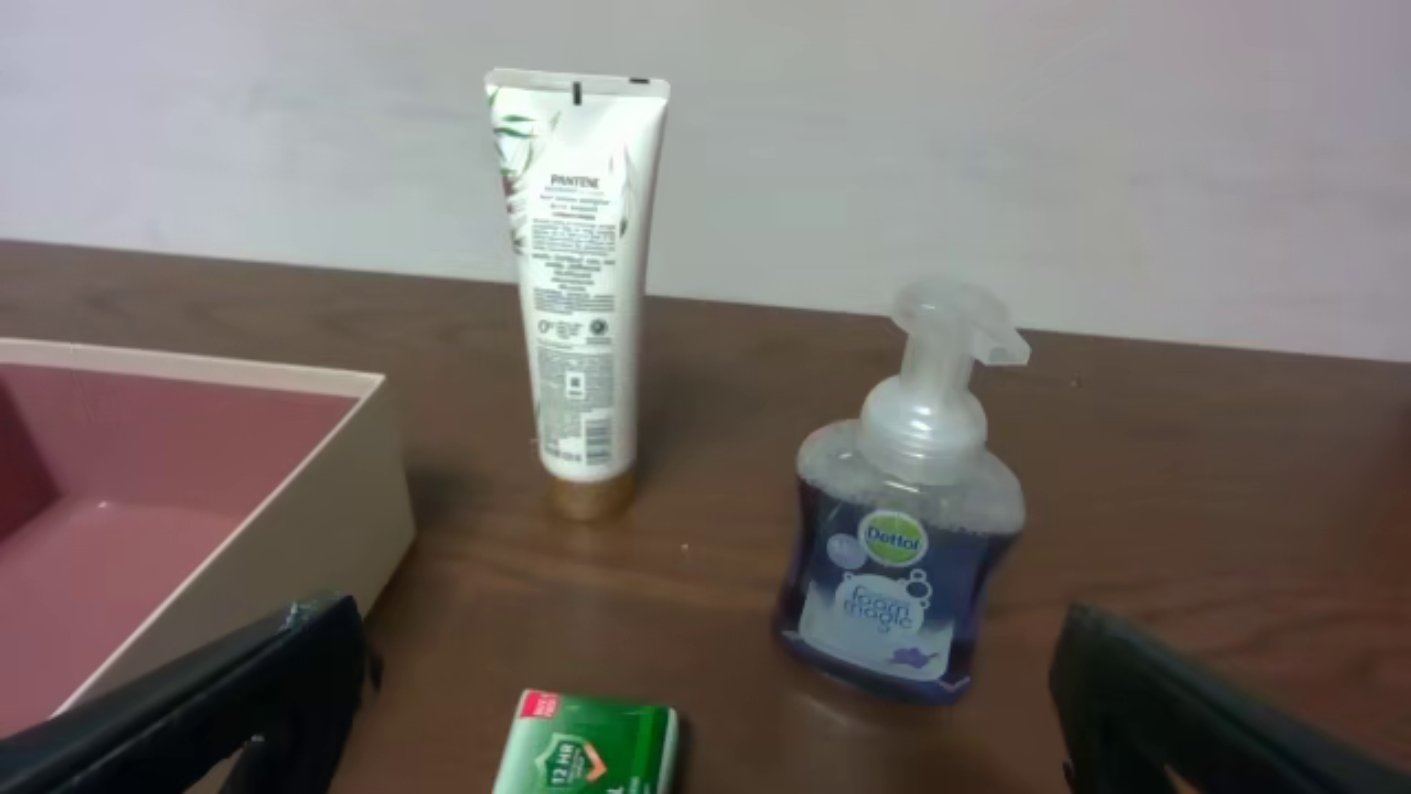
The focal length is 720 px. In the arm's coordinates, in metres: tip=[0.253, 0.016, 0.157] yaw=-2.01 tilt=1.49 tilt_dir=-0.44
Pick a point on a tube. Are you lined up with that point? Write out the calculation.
Tube: pixel (576, 122)
Going straight down, the gripper lands: below the image
Error right in the image ≈ -0.052 m
Error up in the image ≈ 0.238 m
Image right, in the arm's axes = (cos(yaw), sin(yaw)) = (cos(-2.01), sin(-2.01)) = (-0.425, -0.905)
Image up, in the arm's axes = (-sin(yaw), cos(yaw)) = (0.905, -0.425)
Move = error right * image right + error up * image up = -0.052 * (-0.425, -0.905) + 0.238 * (0.905, -0.425) = (0.237, -0.054) m
New position = tip + move = (0.253, 0.016) + (0.237, -0.054) = (0.490, -0.038) m
Length of the move = sqrt(0.237^2 + (-0.054)^2) = 0.243 m
Lined up (within 0.02 m)? 0.243 >= 0.02, so no
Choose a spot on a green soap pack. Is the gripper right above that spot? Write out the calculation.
Green soap pack: pixel (589, 746)
Going straight down, the gripper lands: below the image
Error right in the image ≈ -0.036 m
Error up in the image ≈ 0.084 m
Image right, in the arm's axes = (cos(yaw), sin(yaw)) = (cos(-2.01), sin(-2.01)) = (-0.425, -0.905)
Image up, in the arm's axes = (-sin(yaw), cos(yaw)) = (0.905, -0.425)
Move = error right * image right + error up * image up = -0.036 * (-0.425, -0.905) + 0.084 * (0.905, -0.425) = (0.091, -0.003) m
New position = tip + move = (0.253, 0.016) + (0.091, -0.003) = (0.344, 0.013) m
Length of the move = sqrt(0.091^2 + (-0.003)^2) = 0.091 m
Lined up (within 0.02 m)? 0.091 >= 0.02, so no
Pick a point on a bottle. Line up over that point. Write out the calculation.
Bottle: pixel (909, 495)
Going straight down, the gripper lands: below the image
Error right in the image ≈ 0.071 m
Error up in the image ≈ 0.131 m
Image right, in the arm's axes = (cos(yaw), sin(yaw)) = (cos(-2.01), sin(-2.01)) = (-0.425, -0.905)
Image up, in the arm's axes = (-sin(yaw), cos(yaw)) = (0.905, -0.425)
Move = error right * image right + error up * image up = 0.071 * (-0.425, -0.905) + 0.131 * (0.905, -0.425) = (0.088, -0.120) m
New position = tip + move = (0.253, 0.016) + (0.088, -0.120) = (0.341, -0.104) m
Length of the move = sqrt(0.088^2 + (-0.120)^2) = 0.149 m
Already lined up (within 0.02 m)? 0.149 >= 0.02, so no
